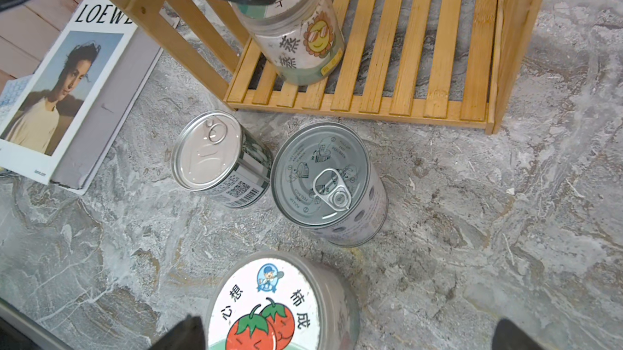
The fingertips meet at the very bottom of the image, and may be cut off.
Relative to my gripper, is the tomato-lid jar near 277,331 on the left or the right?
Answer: left
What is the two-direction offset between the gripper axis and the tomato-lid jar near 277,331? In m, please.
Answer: left by 0.042 m, down by 0.080 m
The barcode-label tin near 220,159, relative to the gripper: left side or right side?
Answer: left
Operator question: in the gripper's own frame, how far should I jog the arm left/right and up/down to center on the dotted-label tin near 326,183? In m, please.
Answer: left by 0.016 m, down by 0.024 m
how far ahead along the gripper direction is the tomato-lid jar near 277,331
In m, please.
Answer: 0.059 m
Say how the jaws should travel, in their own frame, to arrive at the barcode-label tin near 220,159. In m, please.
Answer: left by 0.116 m, down by 0.038 m, forward by 0.187 m
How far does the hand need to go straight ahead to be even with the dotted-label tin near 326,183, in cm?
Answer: 12.6 cm
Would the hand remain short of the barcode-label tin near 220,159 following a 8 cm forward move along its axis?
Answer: yep
